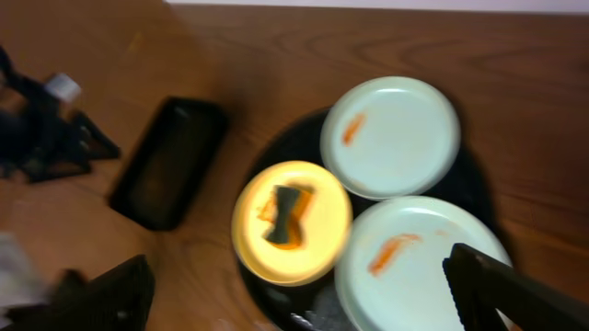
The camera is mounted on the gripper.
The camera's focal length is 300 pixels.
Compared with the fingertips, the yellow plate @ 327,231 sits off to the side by 49 mm to the right.
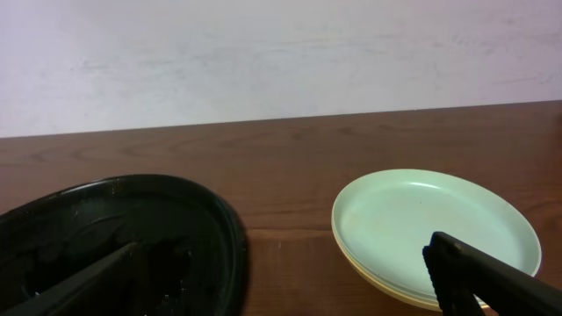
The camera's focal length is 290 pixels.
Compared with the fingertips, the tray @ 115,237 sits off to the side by 198 mm to the left.
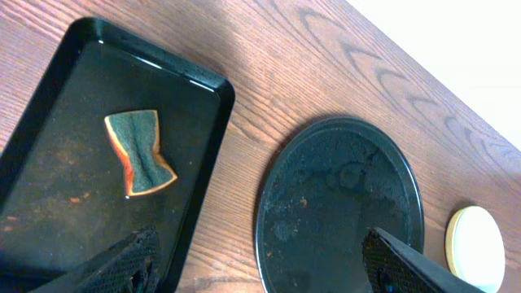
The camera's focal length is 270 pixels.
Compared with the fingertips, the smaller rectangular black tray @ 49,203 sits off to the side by 218 mm to the left.
